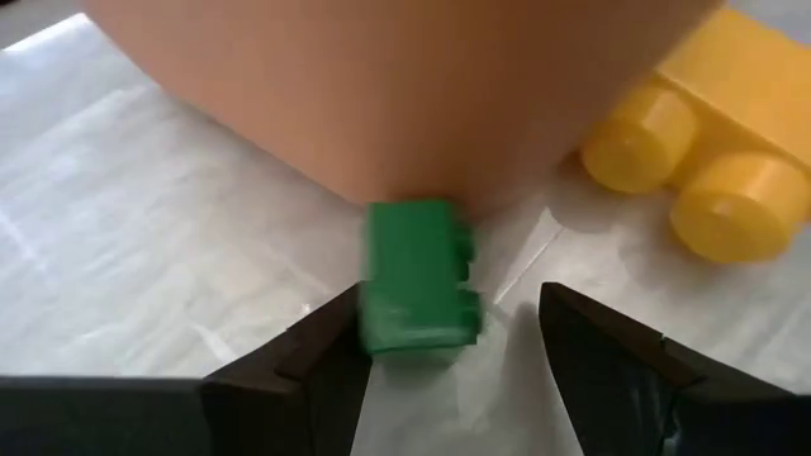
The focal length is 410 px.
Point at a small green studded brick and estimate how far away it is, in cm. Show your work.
Pixel: (421, 308)
Edges: (413, 202), (422, 348)
Span in the image = √((422 − 413)² + (348 − 202)²) = 146 px
True span ≈ 3.1 cm
Distance from the camera = focal length × true span ÷ span in the image = 410 × 3.1 ÷ 146 = 8.7 cm
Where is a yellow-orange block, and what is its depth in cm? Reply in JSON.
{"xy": [705, 133], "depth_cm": 11.2}
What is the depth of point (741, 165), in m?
0.11
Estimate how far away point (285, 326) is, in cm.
11.5
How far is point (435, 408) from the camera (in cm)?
11.1
